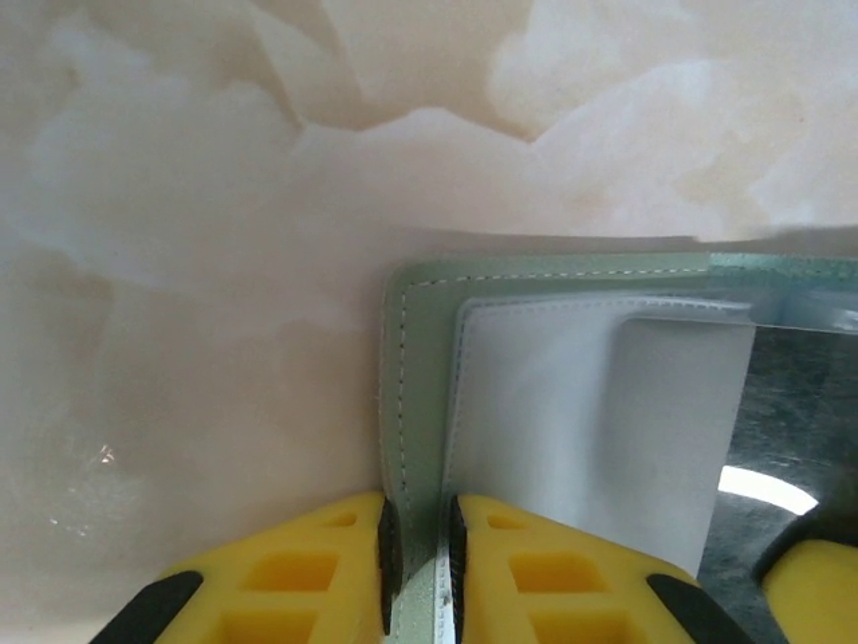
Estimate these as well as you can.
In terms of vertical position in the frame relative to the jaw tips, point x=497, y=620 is further down.
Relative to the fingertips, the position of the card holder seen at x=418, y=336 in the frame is higher.
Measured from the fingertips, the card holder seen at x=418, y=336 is 3.4 centimeters away.
